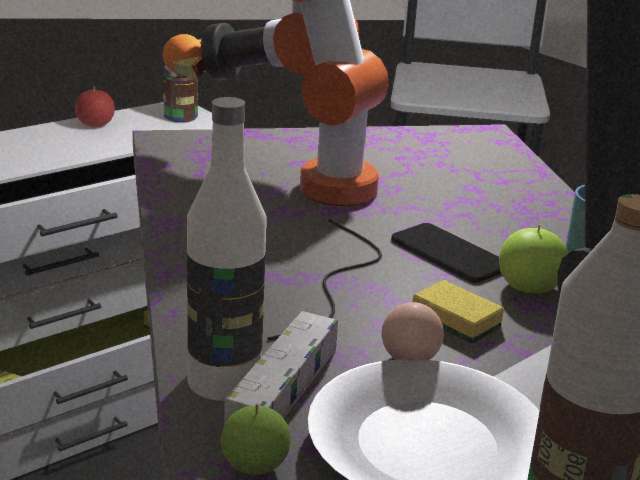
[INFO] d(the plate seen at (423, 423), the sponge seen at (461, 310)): 0.199 m
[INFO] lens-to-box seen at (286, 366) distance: 1.029 m
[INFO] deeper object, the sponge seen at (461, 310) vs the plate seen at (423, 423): The sponge
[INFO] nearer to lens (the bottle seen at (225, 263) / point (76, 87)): The bottle seen at (225, 263)
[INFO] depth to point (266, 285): 1.259 m
